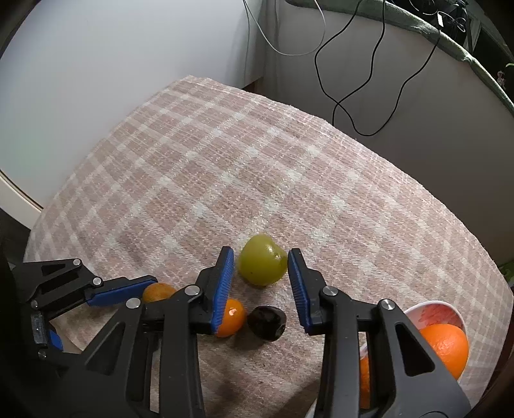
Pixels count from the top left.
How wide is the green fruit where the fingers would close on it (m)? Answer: 0.033
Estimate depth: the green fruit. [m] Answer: 0.121
